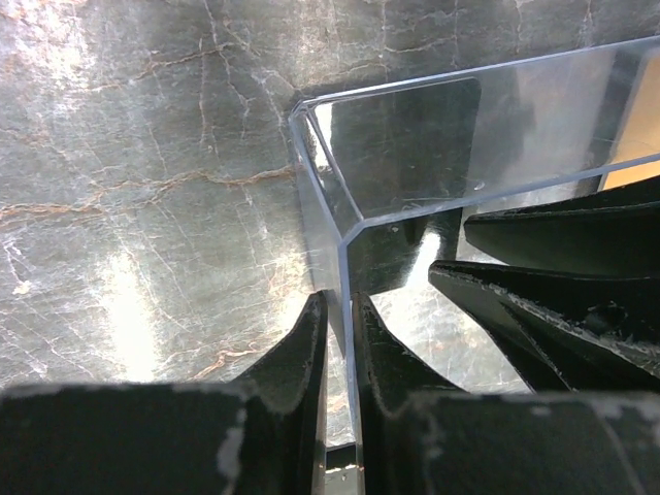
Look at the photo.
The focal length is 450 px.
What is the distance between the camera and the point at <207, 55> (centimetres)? Depth: 11.8 cm.
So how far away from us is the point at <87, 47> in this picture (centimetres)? That's 11.1 cm.
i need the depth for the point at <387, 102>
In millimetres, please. It's about 140 mm away.
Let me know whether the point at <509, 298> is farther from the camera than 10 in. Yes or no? No.
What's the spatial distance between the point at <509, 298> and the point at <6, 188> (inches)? My estimate is 5.7 in.
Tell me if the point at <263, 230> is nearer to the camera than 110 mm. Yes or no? No.
